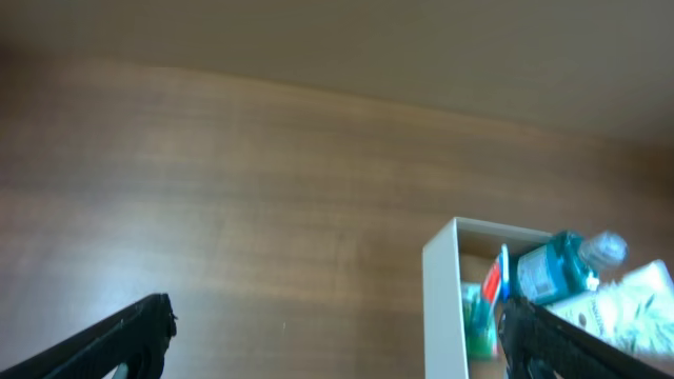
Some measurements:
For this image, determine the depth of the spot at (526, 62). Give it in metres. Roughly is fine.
Estimated at 0.56 m.
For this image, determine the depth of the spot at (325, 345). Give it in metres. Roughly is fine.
Estimated at 0.42 m.
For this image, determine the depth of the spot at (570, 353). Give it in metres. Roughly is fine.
Estimated at 0.07 m.
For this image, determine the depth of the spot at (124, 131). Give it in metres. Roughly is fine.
Estimated at 0.54 m.
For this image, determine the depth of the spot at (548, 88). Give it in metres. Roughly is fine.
Estimated at 0.60 m.
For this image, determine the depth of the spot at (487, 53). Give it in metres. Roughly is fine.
Estimated at 0.55 m.
